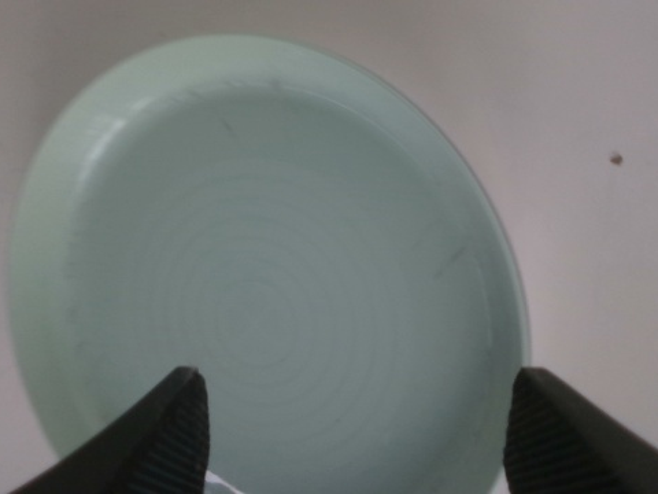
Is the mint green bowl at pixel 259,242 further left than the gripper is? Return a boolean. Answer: True
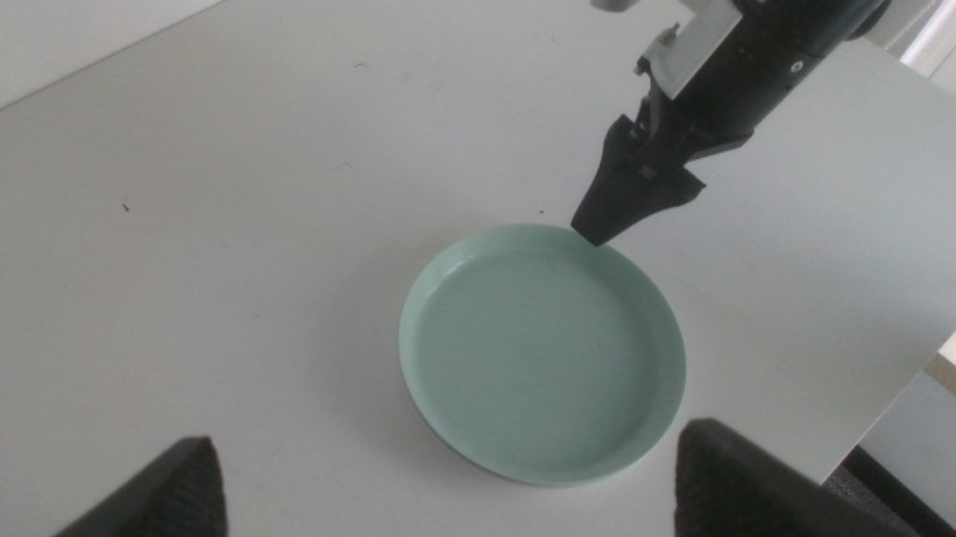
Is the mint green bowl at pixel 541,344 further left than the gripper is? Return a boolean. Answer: False
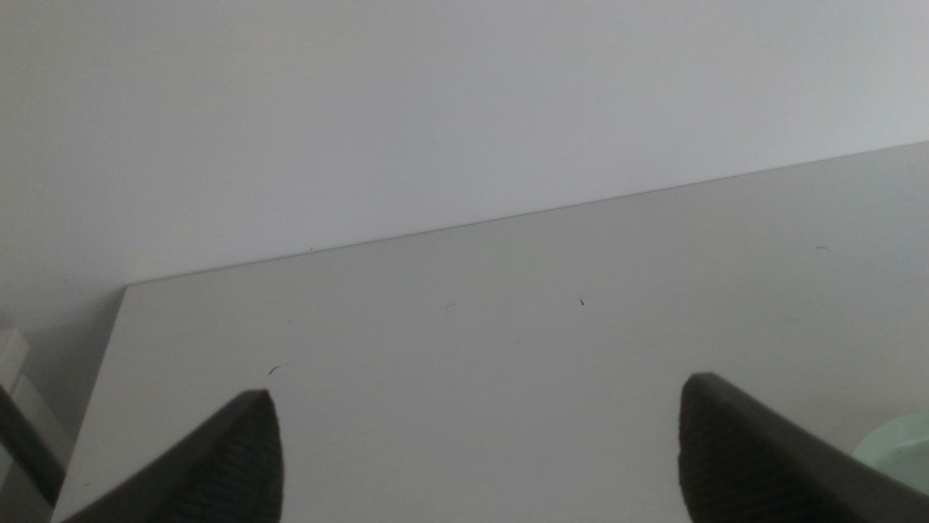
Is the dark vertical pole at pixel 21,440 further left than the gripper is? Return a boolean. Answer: True
